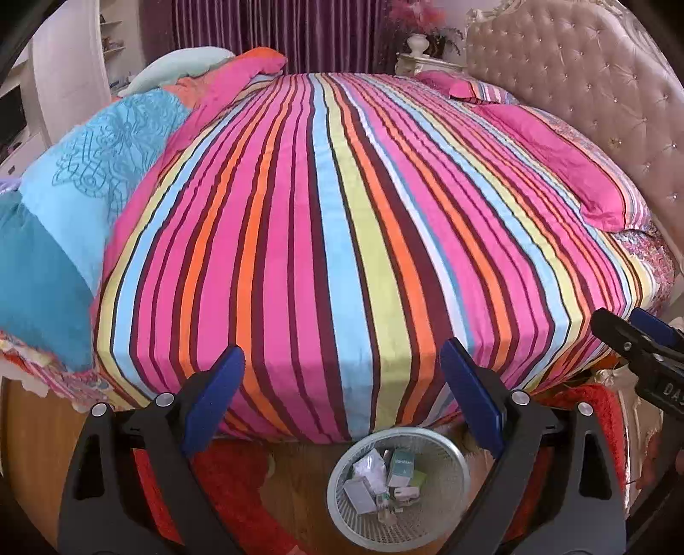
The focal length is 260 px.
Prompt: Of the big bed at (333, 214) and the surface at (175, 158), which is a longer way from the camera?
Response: the surface at (175, 158)

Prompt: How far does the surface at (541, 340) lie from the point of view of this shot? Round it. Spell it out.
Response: twenty-five centimetres

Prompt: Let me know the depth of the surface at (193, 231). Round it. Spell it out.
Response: thirty-two centimetres

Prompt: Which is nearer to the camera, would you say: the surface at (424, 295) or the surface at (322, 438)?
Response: the surface at (424, 295)

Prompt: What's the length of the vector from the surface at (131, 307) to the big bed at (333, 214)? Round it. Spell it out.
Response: twenty-nine centimetres

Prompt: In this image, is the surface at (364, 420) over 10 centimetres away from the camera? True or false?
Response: true

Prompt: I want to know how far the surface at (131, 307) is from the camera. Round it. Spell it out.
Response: twenty-five centimetres

